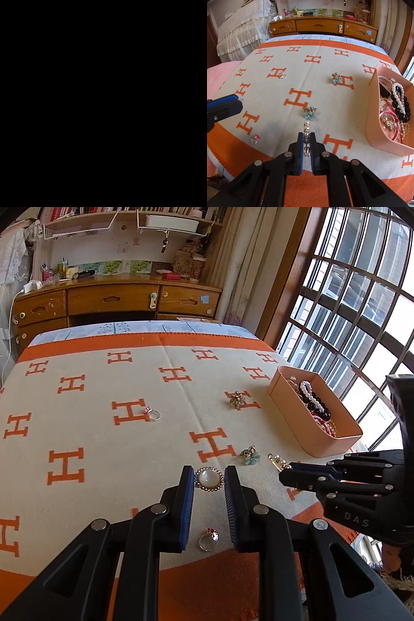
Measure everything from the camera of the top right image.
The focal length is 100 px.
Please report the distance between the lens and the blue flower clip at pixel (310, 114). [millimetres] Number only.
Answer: 160
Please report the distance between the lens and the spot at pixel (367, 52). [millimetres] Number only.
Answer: 303
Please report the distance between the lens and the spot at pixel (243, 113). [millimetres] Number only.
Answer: 179
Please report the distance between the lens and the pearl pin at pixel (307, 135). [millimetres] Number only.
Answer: 120
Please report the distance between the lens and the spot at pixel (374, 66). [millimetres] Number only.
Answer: 247
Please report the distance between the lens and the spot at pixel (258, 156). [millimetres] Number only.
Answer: 128
